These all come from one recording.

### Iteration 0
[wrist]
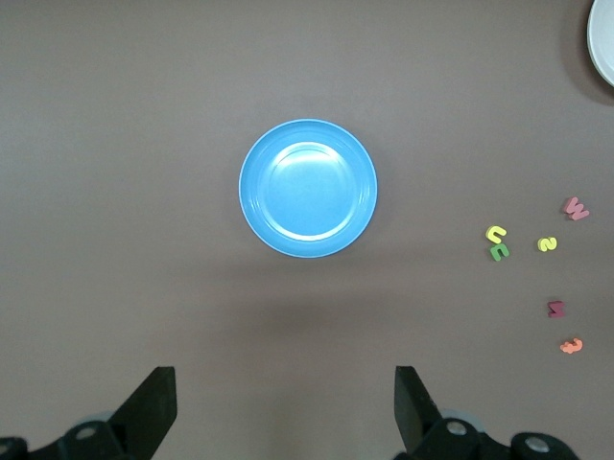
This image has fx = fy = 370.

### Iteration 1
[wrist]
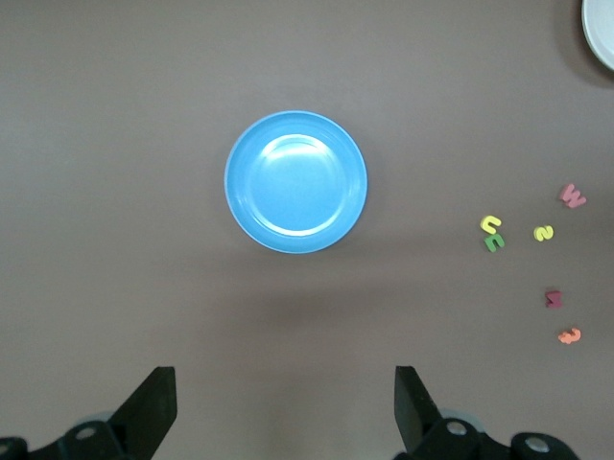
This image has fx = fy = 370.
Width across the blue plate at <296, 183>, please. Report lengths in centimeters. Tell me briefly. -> Approximately 20.0 centimeters.
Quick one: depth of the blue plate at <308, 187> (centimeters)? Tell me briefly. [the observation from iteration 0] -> Estimated at 54.7 centimeters.
